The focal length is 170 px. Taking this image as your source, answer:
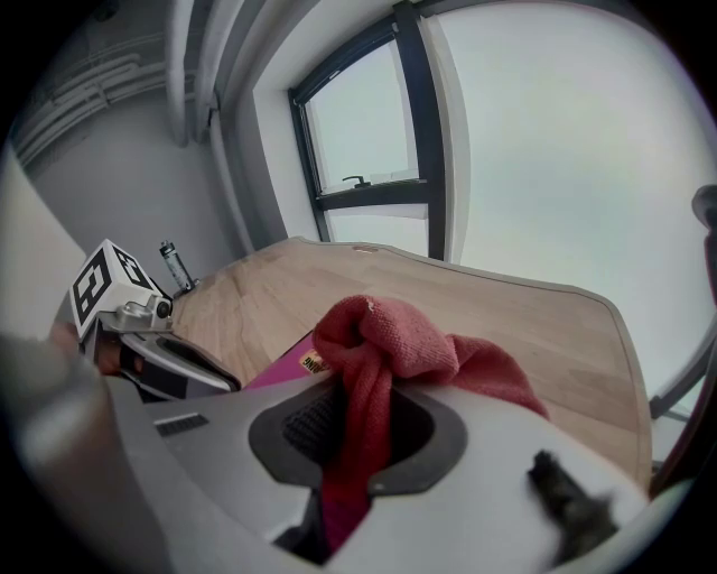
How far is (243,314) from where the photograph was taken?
344 mm

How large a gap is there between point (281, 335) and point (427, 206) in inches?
30.01

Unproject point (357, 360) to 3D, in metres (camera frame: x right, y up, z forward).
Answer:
(-0.001, -0.040, 0.086)

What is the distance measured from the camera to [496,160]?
43.9 cm

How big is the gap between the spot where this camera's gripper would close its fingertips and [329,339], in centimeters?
2.9

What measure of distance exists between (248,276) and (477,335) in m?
0.685

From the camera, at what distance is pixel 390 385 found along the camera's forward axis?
79 mm

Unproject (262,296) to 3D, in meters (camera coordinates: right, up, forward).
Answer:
(-0.252, -0.028, 0.400)

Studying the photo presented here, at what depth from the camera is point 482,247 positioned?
2.115ft

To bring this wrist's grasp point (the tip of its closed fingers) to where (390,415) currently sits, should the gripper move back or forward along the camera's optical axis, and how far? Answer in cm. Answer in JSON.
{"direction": "back", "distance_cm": 3.1}

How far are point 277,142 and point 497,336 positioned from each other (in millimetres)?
1422

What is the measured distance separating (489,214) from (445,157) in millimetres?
287

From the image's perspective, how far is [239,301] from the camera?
40.5 centimetres

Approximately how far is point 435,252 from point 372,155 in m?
0.625

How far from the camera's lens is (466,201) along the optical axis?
597mm

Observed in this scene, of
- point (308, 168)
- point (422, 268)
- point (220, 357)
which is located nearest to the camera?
point (220, 357)

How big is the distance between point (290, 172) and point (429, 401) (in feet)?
4.423

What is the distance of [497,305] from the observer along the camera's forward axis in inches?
9.16

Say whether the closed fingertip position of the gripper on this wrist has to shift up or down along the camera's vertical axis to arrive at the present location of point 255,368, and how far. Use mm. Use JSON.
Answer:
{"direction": "down", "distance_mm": 69}

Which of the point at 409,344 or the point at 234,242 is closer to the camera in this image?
the point at 409,344

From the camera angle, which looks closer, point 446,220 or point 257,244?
point 446,220

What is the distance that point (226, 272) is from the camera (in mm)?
675

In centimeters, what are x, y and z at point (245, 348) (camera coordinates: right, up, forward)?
(-19.9, -10.8, 25.1)

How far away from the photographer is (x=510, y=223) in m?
0.515

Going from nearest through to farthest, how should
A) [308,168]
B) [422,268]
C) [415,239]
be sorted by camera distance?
[422,268], [415,239], [308,168]

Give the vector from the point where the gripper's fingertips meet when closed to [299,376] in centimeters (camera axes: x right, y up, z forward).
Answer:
(-4.3, -2.1, 1.9)

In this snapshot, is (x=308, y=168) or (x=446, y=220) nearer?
(x=446, y=220)
